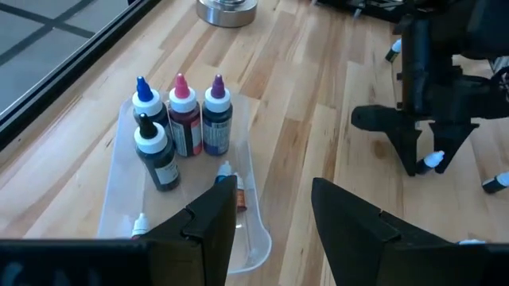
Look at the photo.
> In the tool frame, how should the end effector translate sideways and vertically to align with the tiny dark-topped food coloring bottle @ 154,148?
left 10.6cm / down 2.9cm
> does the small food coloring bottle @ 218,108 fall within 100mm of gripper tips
nope
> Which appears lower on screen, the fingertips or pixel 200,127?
the fingertips
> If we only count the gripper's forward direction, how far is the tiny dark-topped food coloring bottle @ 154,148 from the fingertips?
about 13.0cm
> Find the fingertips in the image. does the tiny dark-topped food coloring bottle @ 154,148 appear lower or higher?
higher
